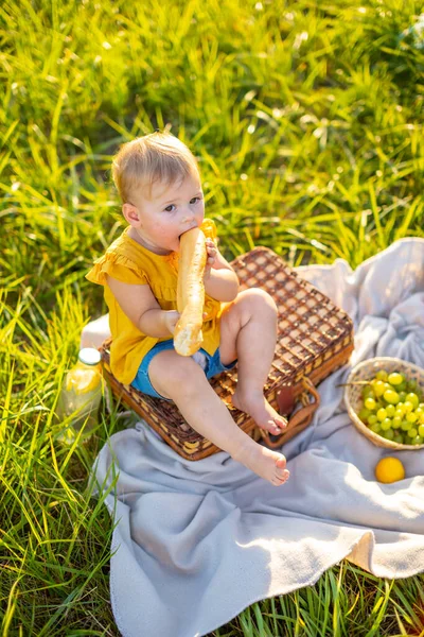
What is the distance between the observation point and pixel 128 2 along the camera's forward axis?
366 centimetres

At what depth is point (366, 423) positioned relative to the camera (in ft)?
7.48

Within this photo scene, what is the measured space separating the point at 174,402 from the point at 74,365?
17.1 inches

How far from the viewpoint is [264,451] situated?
76.5 inches

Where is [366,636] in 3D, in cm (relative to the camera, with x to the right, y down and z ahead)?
(40, 83, 177)

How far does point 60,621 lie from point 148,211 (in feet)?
3.77

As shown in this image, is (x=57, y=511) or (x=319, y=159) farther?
(x=319, y=159)

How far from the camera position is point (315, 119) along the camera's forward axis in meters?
3.24

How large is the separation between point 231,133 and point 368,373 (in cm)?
139

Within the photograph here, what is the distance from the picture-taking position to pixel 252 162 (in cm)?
316

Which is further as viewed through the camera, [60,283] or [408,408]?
[60,283]

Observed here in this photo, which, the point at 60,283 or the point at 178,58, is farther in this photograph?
the point at 178,58

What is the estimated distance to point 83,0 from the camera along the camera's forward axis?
3.64 meters

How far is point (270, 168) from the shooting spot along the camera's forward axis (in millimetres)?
3201

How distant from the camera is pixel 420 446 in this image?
2125 mm

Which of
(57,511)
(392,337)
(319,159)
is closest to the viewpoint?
(57,511)

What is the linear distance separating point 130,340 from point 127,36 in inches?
81.6

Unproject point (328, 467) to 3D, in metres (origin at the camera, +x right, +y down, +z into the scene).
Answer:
(0.36, 0.46, 2.10)

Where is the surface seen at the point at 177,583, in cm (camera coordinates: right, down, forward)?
(-10, 75, 192)

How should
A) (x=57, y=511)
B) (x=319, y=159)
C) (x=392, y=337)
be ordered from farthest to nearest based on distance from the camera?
1. (x=319, y=159)
2. (x=392, y=337)
3. (x=57, y=511)

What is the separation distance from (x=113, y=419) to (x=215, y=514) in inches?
18.7

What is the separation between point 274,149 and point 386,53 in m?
0.80

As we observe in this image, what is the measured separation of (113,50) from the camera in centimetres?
333
